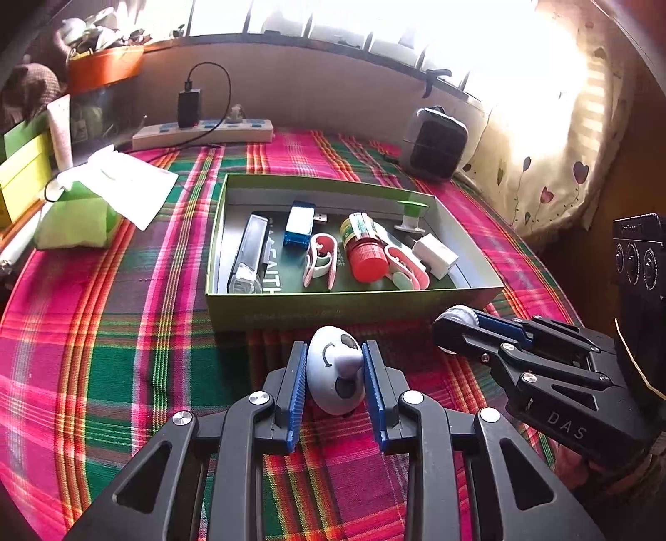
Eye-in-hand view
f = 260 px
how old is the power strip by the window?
I can't tell its age from a photo.
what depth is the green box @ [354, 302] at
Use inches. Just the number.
6.1
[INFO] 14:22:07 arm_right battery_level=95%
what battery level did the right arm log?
The right arm logged a battery level of 95%.
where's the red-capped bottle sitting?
It's inside the open box on the table, among the other small items.
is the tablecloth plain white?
No, it's a multicolored plaid, mostly pink.
